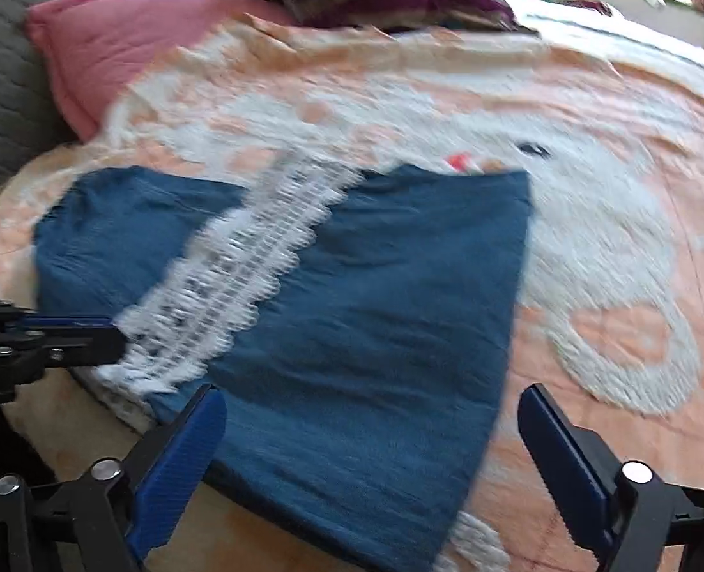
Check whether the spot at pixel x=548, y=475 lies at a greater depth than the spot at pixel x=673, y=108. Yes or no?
No
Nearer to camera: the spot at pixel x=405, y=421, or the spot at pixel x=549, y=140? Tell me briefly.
It looks like the spot at pixel x=405, y=421 is nearer.
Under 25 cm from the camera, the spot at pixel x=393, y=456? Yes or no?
Yes
